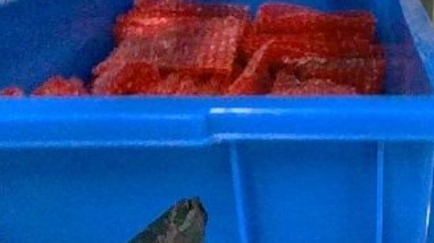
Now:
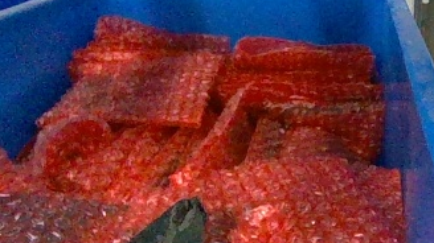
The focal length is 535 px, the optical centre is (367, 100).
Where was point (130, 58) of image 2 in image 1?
[166, 23]
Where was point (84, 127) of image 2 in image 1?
[138, 68]
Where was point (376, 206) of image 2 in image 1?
hidden
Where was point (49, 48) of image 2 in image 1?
[98, 12]
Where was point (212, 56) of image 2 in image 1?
[236, 20]
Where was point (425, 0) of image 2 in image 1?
out of view
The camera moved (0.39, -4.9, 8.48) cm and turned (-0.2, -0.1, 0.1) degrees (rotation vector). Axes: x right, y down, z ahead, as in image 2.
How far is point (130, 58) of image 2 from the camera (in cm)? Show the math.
Same point in image 1: (166, 23)
Lens distortion: small
Without the rotation = (166, 23) rotated by (0.2, 0.1, -0.1) degrees = (167, 21)
Shift in x = 167 − 130 = 37 px
Pixels from centre = 167 − 367 = -200 px
Depth = (focal length × move right − pixels from centre × move ahead) ÷ shift = (535 × 0.39 − (-200) × 8.48) ÷ 37 = (208.65 − (-1696)) ÷ 37 = 1904.65 ÷ 37 = 51.5 cm
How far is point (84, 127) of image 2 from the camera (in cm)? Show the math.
Same point in image 1: (138, 68)
Lens distortion: small
Without the rotation = (138, 68) rotated by (0.2, 0.1, -0.1) degrees = (139, 67)
Shift in y = 67 − 127 = -60 px
Pixels from centre = 67 − 100 = -33 px
Depth = (focal length × move down − pixels from centre × move ahead) ÷ shift = (535 × (-4.9) − (-33) × 8.48) ÷ (-60) = (-2621.5 − (-279.84)) ÷ (-60) = -2341.66 ÷ (-60) = 39.0 cm
